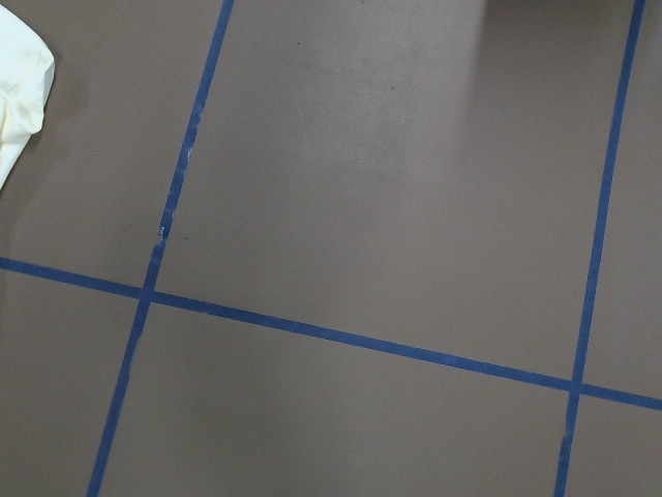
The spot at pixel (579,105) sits 47.4 cm from the camera.
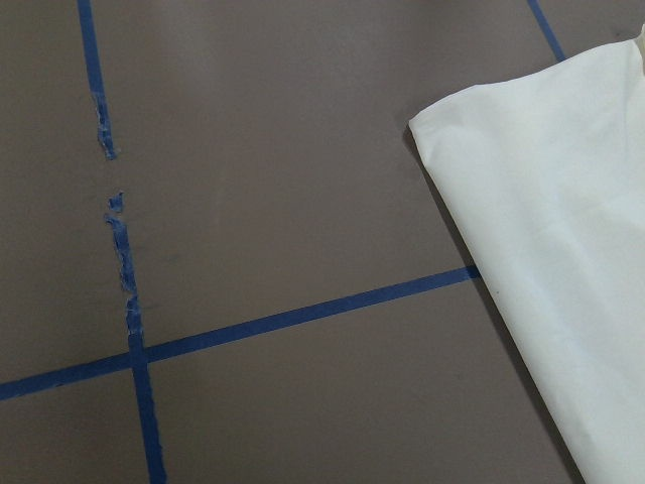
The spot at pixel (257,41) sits 38.8 cm from the camera.
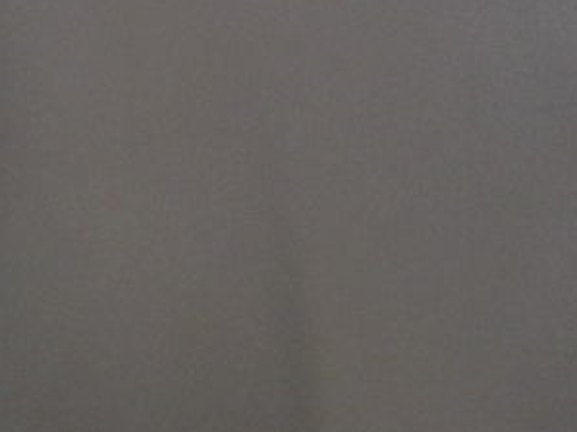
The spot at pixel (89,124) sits 26.9 cm from the camera.
